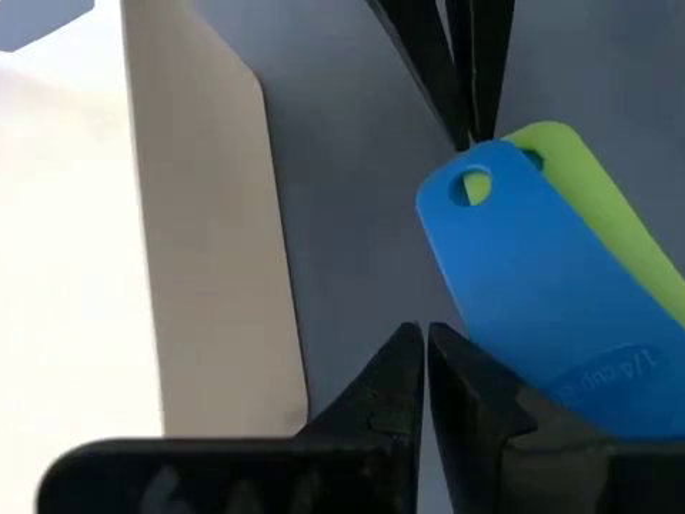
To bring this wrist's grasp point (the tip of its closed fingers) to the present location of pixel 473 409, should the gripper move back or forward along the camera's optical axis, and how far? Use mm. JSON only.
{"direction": "back", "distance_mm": 41}

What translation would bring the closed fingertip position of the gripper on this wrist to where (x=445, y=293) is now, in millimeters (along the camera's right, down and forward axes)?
(19, -7, 60)

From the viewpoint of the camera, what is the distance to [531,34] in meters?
0.166

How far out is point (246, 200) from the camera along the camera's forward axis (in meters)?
0.173

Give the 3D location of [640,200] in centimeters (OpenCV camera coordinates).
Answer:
(9.8, -1.9, 14.4)

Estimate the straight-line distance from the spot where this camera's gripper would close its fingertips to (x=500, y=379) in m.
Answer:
0.035

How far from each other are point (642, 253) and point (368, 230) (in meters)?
0.110

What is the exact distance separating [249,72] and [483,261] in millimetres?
150

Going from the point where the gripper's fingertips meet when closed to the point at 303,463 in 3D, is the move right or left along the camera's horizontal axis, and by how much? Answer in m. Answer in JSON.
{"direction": "left", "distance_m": 0.023}

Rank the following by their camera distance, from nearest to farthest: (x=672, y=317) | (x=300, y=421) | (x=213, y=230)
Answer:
(x=672, y=317) → (x=213, y=230) → (x=300, y=421)

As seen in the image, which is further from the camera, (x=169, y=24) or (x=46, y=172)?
(x=46, y=172)

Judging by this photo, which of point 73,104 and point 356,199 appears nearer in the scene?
point 356,199

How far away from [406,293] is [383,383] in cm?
10.3

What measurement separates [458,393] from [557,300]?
0.029 m

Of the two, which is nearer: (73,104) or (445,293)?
(445,293)

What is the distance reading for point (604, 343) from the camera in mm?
79

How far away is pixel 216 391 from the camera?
0.134 metres

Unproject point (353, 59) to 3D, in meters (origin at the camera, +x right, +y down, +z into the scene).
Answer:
(0.005, -0.083, 0.196)

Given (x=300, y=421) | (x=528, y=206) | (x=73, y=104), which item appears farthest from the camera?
(x=73, y=104)

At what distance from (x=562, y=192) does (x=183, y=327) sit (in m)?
0.101

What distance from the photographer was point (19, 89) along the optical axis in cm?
21.1

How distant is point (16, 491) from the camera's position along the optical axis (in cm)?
19.4

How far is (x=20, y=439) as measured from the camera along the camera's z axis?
0.669 feet

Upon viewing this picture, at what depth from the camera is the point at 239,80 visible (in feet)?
0.631

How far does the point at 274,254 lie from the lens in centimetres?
18.6

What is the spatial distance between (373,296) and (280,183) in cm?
6.5

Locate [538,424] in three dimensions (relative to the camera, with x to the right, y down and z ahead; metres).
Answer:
(0.026, 0.022, 0.058)
